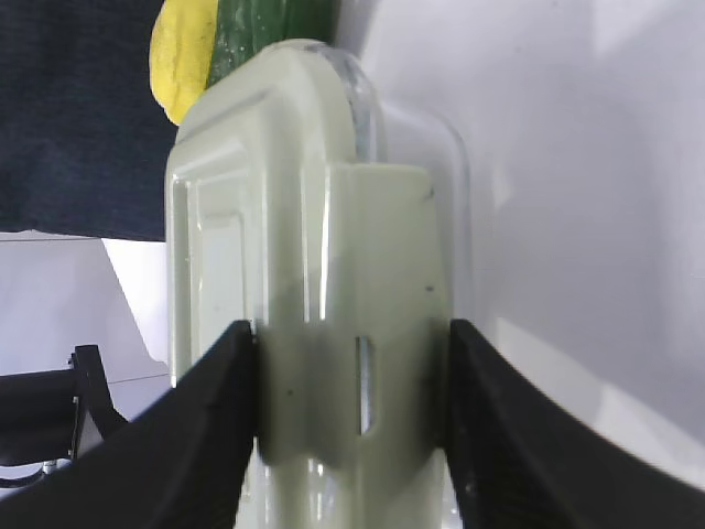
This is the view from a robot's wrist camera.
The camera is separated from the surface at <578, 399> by 0.120 metres.
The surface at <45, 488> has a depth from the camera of 0.063 metres.
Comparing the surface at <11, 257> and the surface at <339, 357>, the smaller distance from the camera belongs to the surface at <339, 357>.
